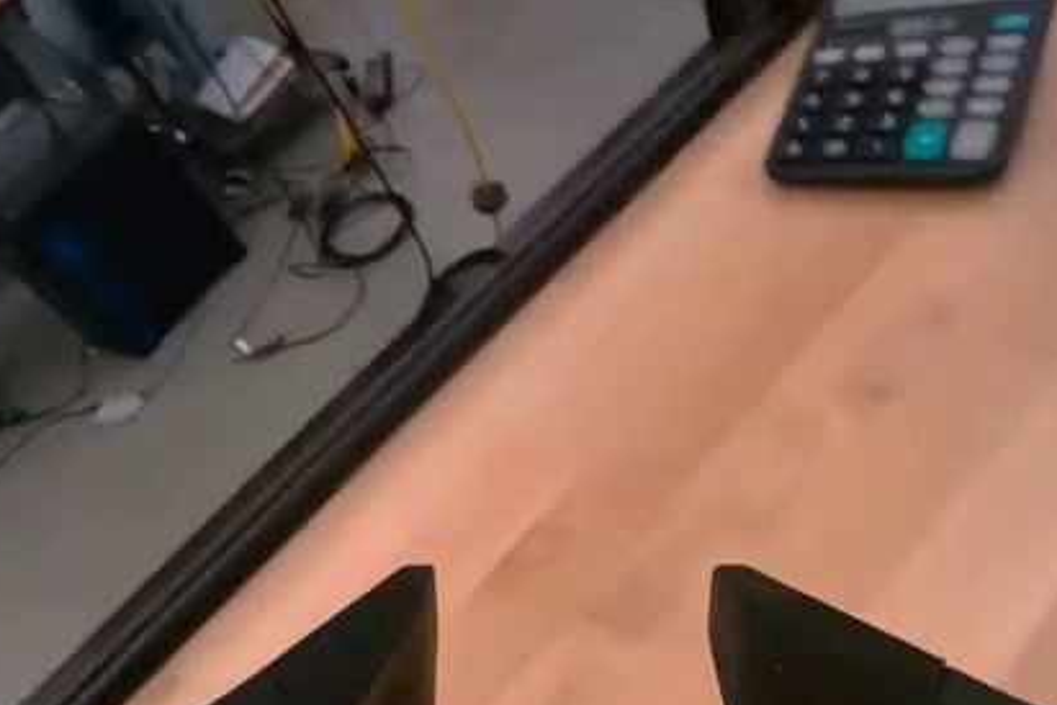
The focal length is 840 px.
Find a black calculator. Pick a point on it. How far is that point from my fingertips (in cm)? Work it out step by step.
Where the fingertips would meet: pixel (577, 611), depth ≈ 11.0 cm
Black calculator: pixel (919, 70), depth ≈ 42.6 cm
Ahead = object depth - fingertip depth = 42.6 - 11.0 = 31.6 cm
Right of the fingertips ≈ 20.6 cm
Down from the fingertips ≈ -22.3 cm
Total distance = √(ahead² + right² + down²) = √(31.6² + 20.6² + (-22.3)²) = 43.8 cm
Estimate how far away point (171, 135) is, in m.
2.62
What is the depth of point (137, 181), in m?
2.23
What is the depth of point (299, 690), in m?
0.07
